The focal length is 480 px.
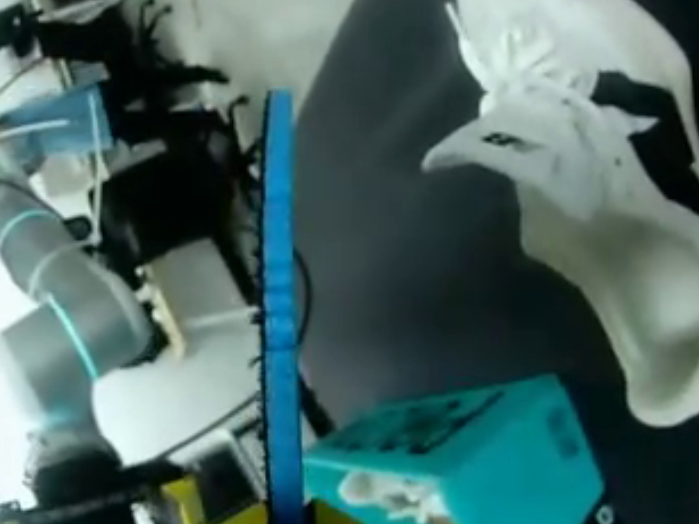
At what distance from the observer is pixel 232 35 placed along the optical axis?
7.383 feet

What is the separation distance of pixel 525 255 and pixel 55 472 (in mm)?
390

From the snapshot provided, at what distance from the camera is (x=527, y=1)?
22.9 cm

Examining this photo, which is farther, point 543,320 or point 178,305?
point 178,305

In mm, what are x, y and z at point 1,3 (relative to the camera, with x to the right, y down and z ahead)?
(-3103, -2593, 3126)

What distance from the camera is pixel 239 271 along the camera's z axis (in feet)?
10.87

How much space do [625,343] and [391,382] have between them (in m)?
0.45

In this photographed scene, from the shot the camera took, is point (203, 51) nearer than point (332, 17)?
No

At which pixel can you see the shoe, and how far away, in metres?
[611,198], 0.186 metres

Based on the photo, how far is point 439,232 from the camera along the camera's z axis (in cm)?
46.1

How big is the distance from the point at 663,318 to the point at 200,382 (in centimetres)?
306.3

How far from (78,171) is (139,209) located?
1570mm

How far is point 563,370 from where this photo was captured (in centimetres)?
38.1

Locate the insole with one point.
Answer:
(282,334)

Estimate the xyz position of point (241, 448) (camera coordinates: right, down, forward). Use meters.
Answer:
(-0.606, 1.059, 2.539)

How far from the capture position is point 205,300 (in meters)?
3.15

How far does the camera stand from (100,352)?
0.38 m

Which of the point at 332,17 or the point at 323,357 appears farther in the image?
the point at 332,17

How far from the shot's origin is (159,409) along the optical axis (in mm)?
2793
